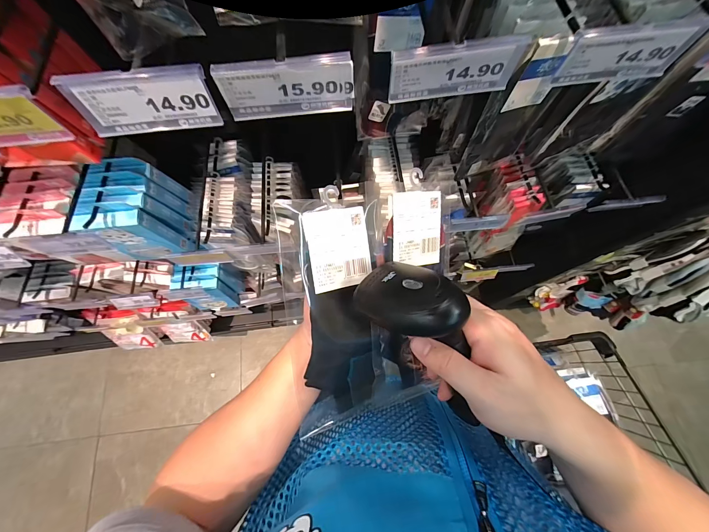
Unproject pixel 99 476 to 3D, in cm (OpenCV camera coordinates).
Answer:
(-94.8, 78.3, 112.5)

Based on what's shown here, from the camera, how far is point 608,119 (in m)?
0.432

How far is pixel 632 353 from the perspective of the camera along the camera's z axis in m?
1.275

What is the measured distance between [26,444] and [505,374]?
5.616 ft

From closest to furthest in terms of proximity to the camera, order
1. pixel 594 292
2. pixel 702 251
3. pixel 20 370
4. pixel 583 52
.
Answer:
pixel 583 52, pixel 702 251, pixel 594 292, pixel 20 370

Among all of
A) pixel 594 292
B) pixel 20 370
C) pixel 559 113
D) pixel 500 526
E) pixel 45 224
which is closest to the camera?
pixel 500 526

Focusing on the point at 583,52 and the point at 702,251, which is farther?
the point at 702,251

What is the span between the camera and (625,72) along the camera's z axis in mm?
262

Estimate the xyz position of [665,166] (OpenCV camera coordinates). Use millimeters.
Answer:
(495, -157, 481)

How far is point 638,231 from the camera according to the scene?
1.864 ft

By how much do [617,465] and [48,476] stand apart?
1.692 metres

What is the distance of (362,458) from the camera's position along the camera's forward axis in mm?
278

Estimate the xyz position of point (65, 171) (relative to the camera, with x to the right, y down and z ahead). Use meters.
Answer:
(-0.485, -0.159, 0.508)

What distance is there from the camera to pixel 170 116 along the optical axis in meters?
0.243

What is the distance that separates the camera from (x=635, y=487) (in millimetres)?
213

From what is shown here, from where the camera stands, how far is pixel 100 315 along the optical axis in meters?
0.934

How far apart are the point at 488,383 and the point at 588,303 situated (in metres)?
0.802

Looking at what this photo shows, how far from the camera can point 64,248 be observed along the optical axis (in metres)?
0.423

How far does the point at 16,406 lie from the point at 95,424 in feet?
0.972

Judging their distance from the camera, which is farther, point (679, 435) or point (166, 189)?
point (679, 435)

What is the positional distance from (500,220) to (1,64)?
0.652m

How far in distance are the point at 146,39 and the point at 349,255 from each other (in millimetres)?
239

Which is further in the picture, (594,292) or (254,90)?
(594,292)
